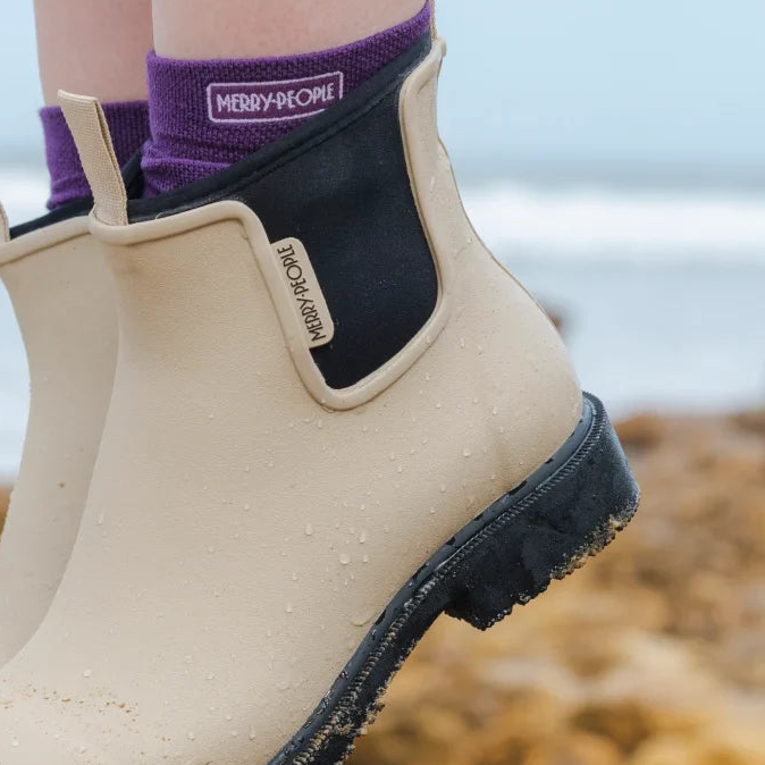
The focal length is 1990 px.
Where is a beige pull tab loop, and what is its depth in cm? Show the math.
Pixel: (97, 156)
Edge pixels: (75, 93), (119, 226)
Size in pixels = √((119 − 75)² + (226 − 93)²) = 140 px
Physical size ≈ 4.3 cm
Depth = focal length × physical size / size in pixels = 1990 × 4.3 / 140 = 61.1 cm
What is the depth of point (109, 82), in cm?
71.6
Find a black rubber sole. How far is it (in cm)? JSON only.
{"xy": [335, 724], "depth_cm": 65.6}
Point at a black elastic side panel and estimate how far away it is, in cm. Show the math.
Pixel: (341, 219)
Edge pixels: (313, 117), (385, 362)
Size in pixels = √((385 − 313)² + (362 − 117)²) = 255 px
Physical size ≈ 8.2 cm
Depth = focal length × physical size / size in pixels = 1990 × 8.2 / 255 = 64.0 cm
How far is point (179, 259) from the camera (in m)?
0.63
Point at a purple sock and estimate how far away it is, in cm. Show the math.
Pixel: (251, 101)
Edge pixels: (144, 151), (428, 28)
Size in pixels = √((428 − 144)² + (151 − 28)²) = 309 px
Physical size ≈ 9.7 cm
Depth = focal length × physical size / size in pixels = 1990 × 9.7 / 309 = 62.5 cm
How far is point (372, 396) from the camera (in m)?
0.66
